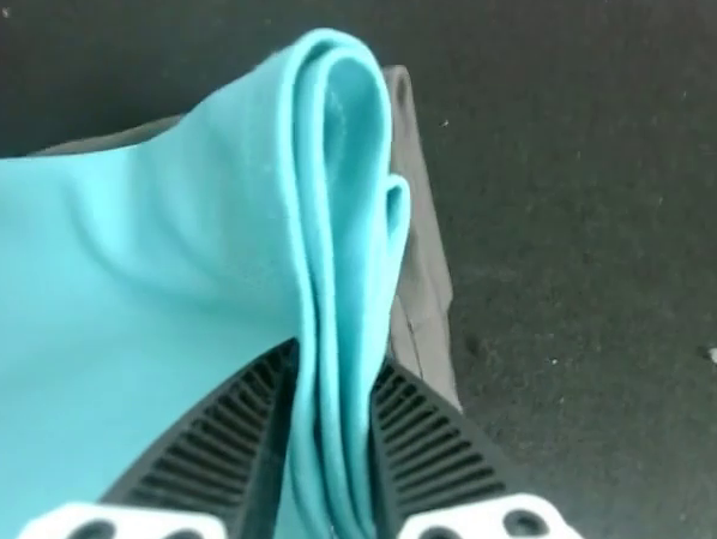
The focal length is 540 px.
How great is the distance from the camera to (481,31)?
0.249m

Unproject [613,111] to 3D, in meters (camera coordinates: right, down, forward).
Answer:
(0.117, -0.073, 0.249)

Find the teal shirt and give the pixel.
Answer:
(125,288)

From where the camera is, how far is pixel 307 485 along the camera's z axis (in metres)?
0.110

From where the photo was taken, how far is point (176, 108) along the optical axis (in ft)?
0.693

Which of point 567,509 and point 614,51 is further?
point 614,51

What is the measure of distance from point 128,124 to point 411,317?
0.423ft

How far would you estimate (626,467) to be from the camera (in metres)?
0.203

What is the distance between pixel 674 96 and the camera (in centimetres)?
25.7

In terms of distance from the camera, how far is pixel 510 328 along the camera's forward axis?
211 mm

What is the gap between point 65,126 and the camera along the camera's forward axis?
20.2 centimetres

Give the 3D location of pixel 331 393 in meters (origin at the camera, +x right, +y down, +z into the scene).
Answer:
(-0.005, 0.025, 0.109)

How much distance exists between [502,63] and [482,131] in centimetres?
3.8

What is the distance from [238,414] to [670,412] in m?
0.185

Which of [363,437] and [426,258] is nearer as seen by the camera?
[363,437]

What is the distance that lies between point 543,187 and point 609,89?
0.212 feet

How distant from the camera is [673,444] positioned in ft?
0.687

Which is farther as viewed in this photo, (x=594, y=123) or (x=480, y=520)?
(x=594, y=123)
